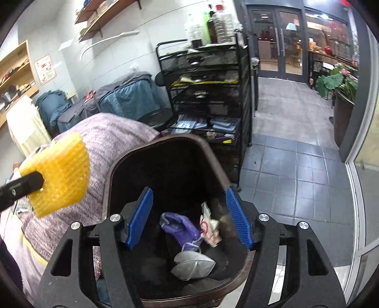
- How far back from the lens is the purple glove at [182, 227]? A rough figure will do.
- Approximately 40 centimeters
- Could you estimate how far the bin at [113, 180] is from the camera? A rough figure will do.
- Approximately 26 centimeters
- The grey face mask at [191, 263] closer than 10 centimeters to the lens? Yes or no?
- No
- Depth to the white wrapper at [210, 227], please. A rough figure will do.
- Approximately 34 centimeters
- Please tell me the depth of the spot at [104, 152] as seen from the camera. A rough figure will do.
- Approximately 28 centimeters
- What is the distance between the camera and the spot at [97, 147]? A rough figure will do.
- Approximately 27 centimeters
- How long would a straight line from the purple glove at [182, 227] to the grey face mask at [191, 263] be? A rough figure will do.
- Approximately 12 centimeters
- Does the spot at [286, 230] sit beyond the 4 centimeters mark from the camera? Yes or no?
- Yes
